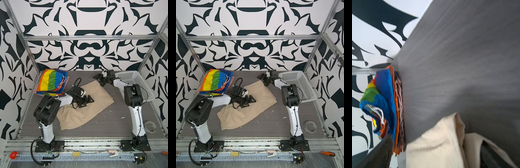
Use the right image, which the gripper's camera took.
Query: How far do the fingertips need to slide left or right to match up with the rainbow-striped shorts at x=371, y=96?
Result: 24.2 cm left
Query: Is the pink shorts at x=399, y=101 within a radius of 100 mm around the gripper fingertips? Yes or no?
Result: no
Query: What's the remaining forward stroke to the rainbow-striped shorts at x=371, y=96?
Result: 25.4 cm
